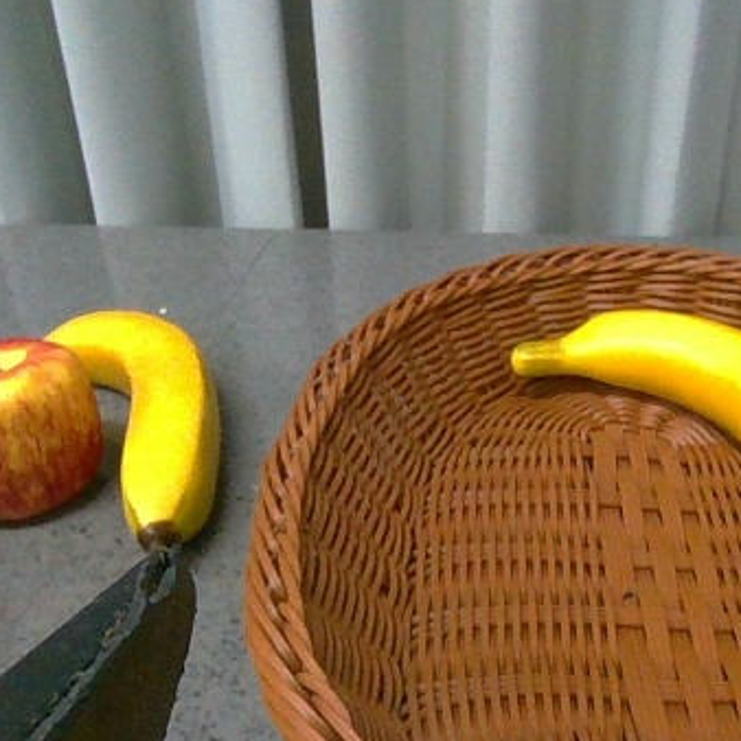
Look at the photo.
To tow the banana near (x=158, y=408) toward the nearer side edge of the picture, do you pull it left?
A. yes B. no
A. yes

Should a gripper that must stay clear of the apple near (x=5, y=428) avoid moving left from the banana near (x=158, y=408), as seen by the camera?
A. no B. yes
B. yes

